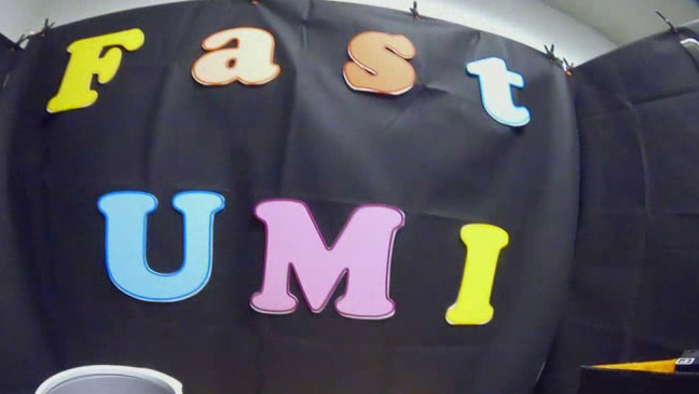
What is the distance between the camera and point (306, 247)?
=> 0.612 meters.
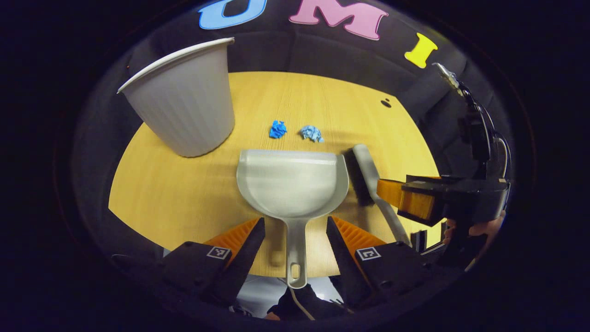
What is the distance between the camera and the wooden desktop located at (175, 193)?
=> 0.237 meters.
